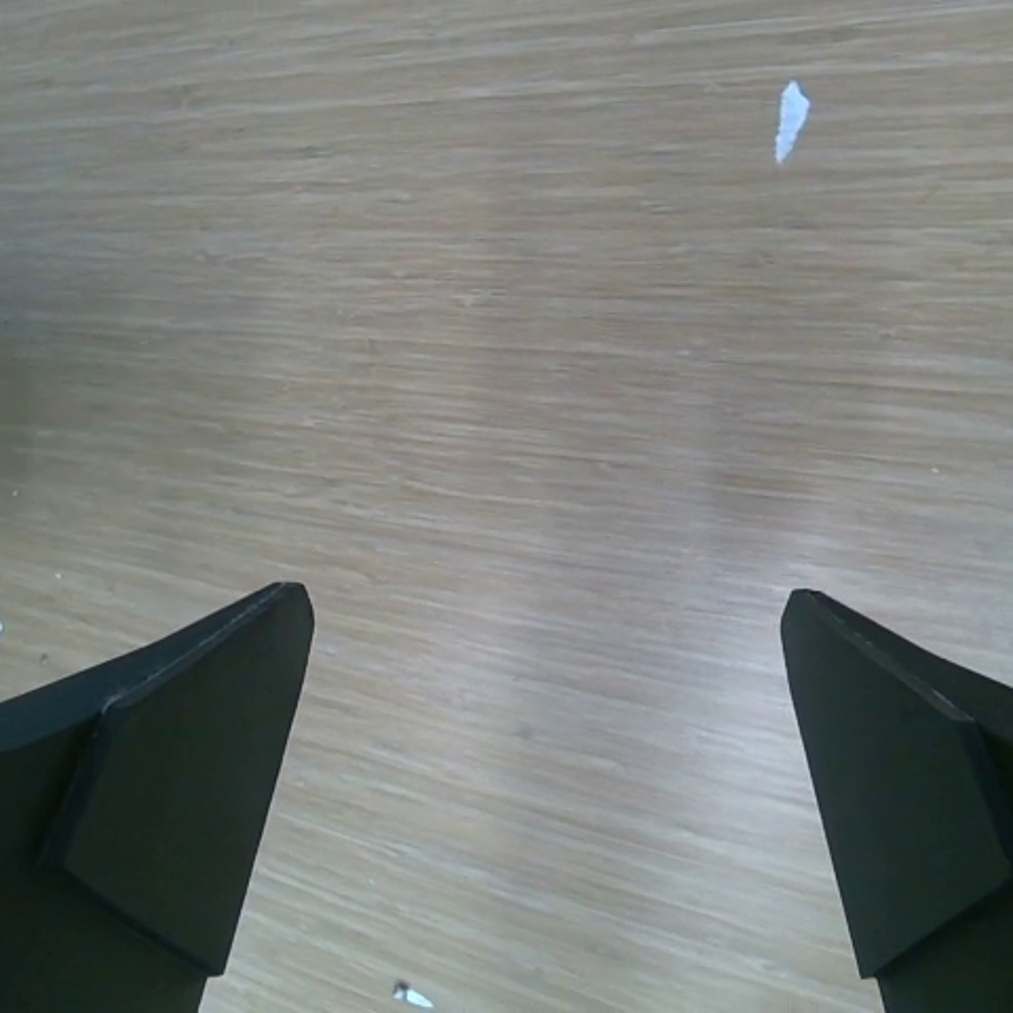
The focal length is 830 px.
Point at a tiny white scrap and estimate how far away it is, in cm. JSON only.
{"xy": [794, 106], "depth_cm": 31.2}
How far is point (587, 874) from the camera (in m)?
0.369
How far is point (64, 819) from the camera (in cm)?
7.7
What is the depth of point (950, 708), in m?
0.090
